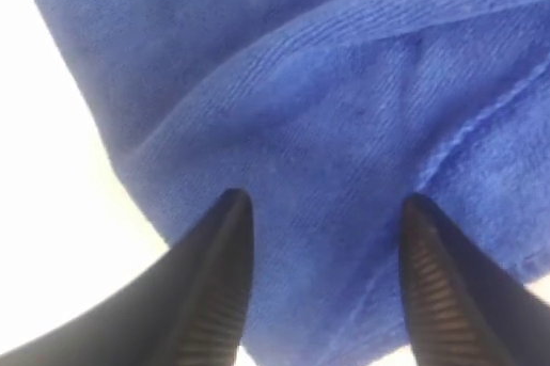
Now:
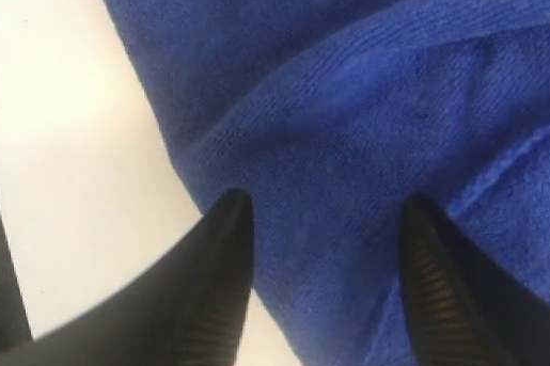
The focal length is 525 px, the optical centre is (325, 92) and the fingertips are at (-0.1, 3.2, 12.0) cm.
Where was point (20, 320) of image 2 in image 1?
out of view
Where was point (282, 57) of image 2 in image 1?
[218, 58]
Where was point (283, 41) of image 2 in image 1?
[219, 42]
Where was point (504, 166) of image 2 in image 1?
[441, 158]
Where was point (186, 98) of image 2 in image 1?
[124, 104]
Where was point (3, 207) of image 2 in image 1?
out of view
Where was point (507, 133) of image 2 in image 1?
[441, 126]
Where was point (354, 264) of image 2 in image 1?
[299, 262]
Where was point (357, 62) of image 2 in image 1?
[291, 61]
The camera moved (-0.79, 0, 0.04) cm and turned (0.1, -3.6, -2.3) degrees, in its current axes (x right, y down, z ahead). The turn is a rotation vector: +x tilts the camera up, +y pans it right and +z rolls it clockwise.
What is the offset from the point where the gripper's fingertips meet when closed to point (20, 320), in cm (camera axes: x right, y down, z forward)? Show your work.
In image 1: out of view, so can't triangulate
Estimated depth ~ 23.4 cm
Right of the camera ~ -13.4 cm
Down from the camera ~ 10.1 cm
Offset = (right, down, depth) - fingertips = (-13.4, 10.1, 23.4) - (-0.1, 3.2, 12.0) = (-13.3, 6.9, 11.4) cm
Between the fingers? no
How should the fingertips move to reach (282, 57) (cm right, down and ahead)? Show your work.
In image 1: (218, 58)
Lens distortion: small
Without the rotation = (218, 58) rotated by (-0.1, 3.6, 2.3) degrees = (253, 56)
Disparity in x = 253 - 282 = -29 px
Pixels from centre = 253 - 325 = -72 px
Depth = (focal length * move right - pixels from centre * move ahead) / disparity = (525 * (-0.79) - (-72) * 0.04) / (-29) = (-414.75 - (-2.88)) / (-29) = -411.87 / (-29) = 14.2 cm
Right of the camera = (x - centre x) * depth / focal length = (282 - 325) * 14.2 / 525 = -1.2 cm
Down from the camera = (y - centre y) * depth / focal length = (57 - 92) * 14.2 / 525 = -0.9 cm
Offset = (right, down, depth) - fingertips = (-1.2, -0.9, 14.2) - (-0.1, 3.2, 12.0) = (-1.1, -4.1, 2.2) cm
Between the fingers? no
